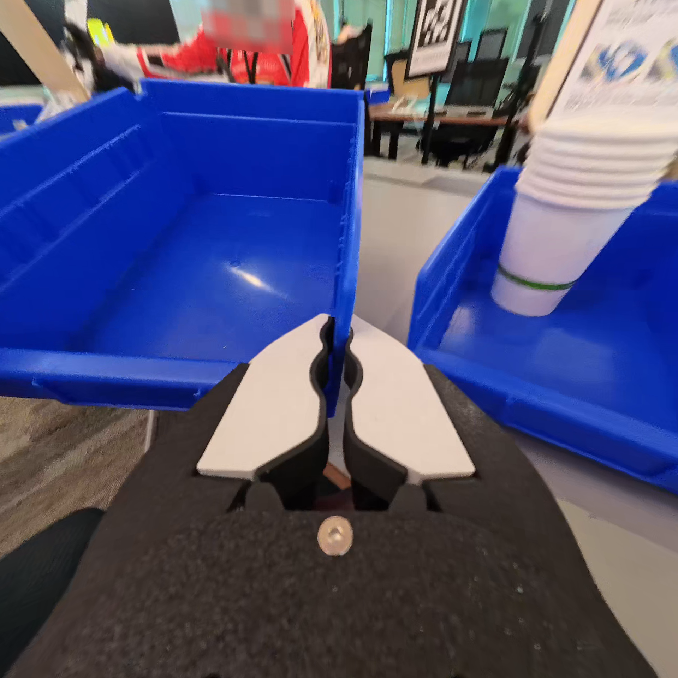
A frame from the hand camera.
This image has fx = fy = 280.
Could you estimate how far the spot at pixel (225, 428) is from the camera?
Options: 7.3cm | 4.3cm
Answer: 7.3cm
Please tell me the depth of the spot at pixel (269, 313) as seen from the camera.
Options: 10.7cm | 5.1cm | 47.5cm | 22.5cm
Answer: 22.5cm
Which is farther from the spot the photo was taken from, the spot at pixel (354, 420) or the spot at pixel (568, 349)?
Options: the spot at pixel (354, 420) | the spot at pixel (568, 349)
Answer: the spot at pixel (568, 349)
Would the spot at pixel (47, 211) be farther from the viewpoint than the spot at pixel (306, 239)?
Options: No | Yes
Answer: No
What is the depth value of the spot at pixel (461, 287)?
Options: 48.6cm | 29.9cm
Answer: 29.9cm
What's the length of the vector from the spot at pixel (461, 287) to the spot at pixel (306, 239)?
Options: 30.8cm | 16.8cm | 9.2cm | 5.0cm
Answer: 16.8cm
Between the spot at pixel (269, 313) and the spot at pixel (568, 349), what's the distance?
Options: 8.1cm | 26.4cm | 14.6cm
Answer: 26.4cm
